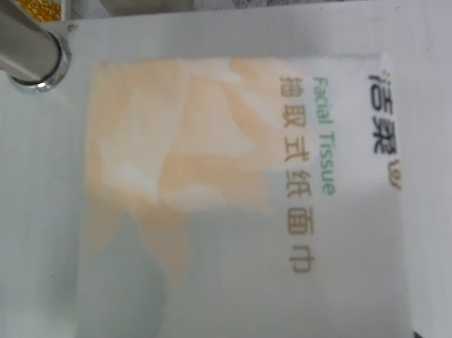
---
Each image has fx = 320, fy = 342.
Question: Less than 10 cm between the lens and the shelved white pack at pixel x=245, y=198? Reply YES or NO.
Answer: YES

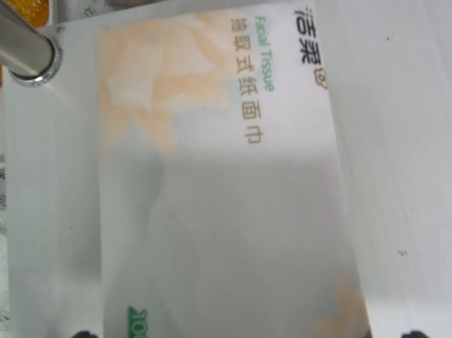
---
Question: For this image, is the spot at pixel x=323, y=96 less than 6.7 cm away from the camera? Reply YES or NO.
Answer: NO

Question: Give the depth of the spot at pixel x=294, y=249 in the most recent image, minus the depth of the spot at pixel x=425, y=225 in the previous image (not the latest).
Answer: -2.0 cm

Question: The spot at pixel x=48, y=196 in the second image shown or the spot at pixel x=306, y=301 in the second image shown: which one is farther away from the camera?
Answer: the spot at pixel x=48, y=196 in the second image shown

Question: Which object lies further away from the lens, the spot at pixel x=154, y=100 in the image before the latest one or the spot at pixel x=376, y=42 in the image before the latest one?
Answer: the spot at pixel x=376, y=42 in the image before the latest one

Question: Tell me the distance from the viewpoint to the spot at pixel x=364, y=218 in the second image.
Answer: 14.6 cm

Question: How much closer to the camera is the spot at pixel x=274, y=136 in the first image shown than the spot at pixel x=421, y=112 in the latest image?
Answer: 7.7 cm

